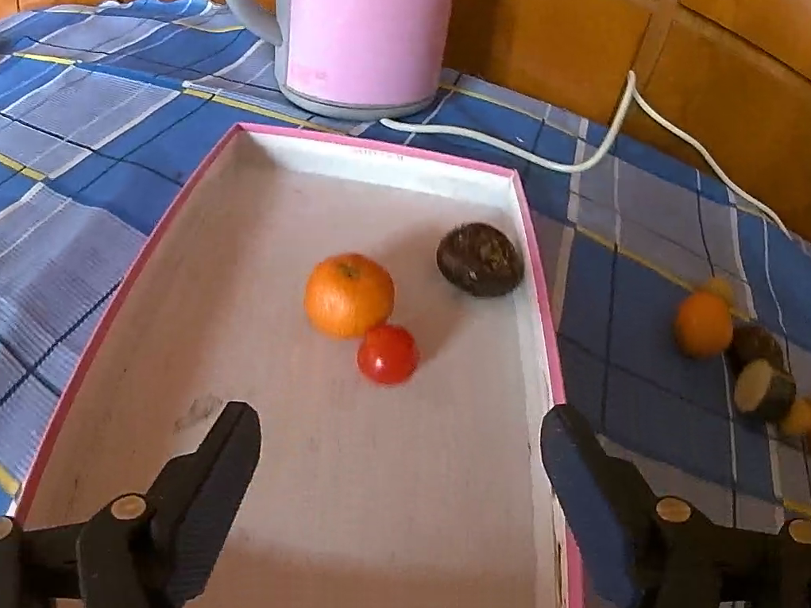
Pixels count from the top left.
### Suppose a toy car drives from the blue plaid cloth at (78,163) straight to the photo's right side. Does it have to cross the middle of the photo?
yes

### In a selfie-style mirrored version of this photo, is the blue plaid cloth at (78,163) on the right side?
yes

